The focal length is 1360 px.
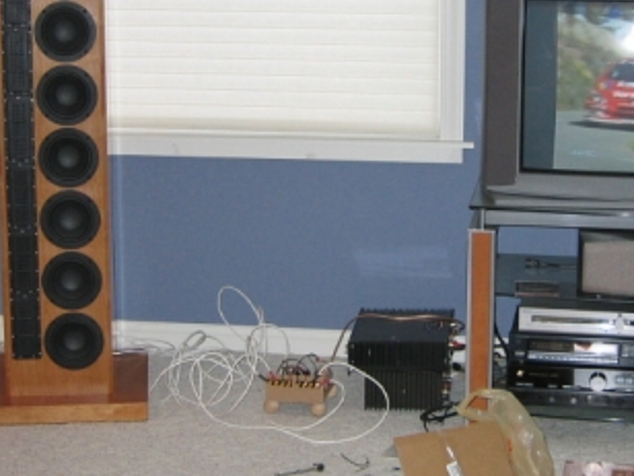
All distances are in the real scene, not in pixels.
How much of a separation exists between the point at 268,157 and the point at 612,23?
119 centimetres

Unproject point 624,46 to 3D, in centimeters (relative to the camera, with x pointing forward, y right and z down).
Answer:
(335, 77, -48)

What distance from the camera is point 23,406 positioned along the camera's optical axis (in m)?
3.57

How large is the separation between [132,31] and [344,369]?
120 cm

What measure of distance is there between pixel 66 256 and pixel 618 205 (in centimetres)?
142

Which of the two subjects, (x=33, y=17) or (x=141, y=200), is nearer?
(x=33, y=17)

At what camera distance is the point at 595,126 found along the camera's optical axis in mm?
3395

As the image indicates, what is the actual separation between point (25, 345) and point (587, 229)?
1488mm

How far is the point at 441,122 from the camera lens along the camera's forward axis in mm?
3989

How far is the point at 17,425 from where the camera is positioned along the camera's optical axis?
11.7 ft

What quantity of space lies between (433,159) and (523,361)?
0.78m

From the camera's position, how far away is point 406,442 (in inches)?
110

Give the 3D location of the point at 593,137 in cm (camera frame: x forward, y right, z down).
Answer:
(340, 70, -26)

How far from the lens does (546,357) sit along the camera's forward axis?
3.46 meters

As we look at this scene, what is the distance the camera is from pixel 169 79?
163 inches

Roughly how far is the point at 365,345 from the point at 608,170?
2.63ft

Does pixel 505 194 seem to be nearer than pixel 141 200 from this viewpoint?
Yes

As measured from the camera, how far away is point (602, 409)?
11.3 feet

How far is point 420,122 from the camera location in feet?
13.2

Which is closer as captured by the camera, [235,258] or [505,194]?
[505,194]

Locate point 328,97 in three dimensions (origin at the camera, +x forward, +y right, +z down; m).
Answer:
(4.07, 0.03, -0.42)
